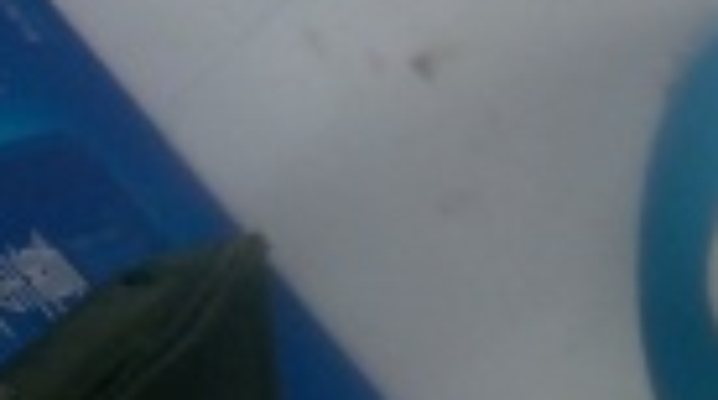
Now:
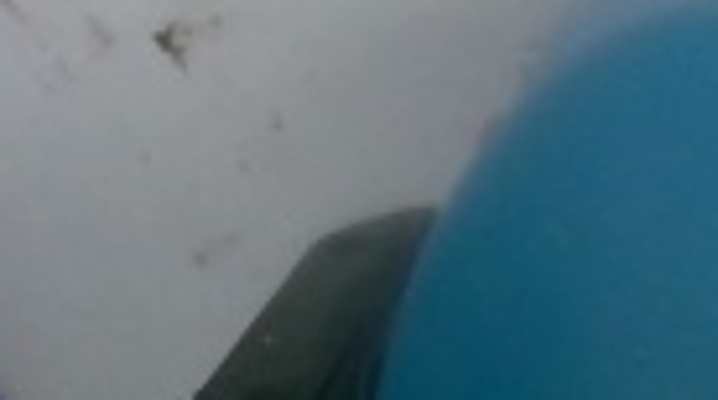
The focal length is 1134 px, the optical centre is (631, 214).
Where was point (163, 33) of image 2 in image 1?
[418, 60]
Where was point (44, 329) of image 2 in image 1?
[344, 264]
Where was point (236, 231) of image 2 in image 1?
[470, 191]
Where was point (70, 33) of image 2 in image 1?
[358, 64]
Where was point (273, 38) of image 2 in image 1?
[490, 59]
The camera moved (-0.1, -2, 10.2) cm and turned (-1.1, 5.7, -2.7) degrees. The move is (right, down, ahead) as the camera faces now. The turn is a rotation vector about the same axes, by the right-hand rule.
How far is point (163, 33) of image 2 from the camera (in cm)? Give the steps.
In image 1: (418, 60)
Lens distortion: small
Without the rotation = (418, 60) rotated by (1.1, -5.7, 2.7) degrees = (306, 21)
Parallax in x = 306 − 163 = 143 px
Pixels from centre = 306 − 631 = -325 px
Depth = (focal length × move right − pixels from centre × move ahead) ÷ parallax = (1134 × (-0.1) − (-325) × 10.2) ÷ 143 = (-113.4 − (-3315)) ÷ 143 = 3201.6 ÷ 143 = 22.4 cm
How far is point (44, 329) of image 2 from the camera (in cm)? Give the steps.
In image 1: (344, 264)
Lens distortion: small
Without the rotation = (344, 264) rotated by (1.1, -5.7, 2.7) degrees = (219, 227)
Parallax in x = 219 − 44 = 175 px
Pixels from centre = 219 − 631 = -412 px
Depth = (focal length × move right − pixels from centre × move ahead) ÷ parallax = (1134 × (-0.1) − (-412) × 10.2) ÷ 175 = (-113.4 − (-4202.4)) ÷ 175 = 4089 ÷ 175 = 23.4 cm
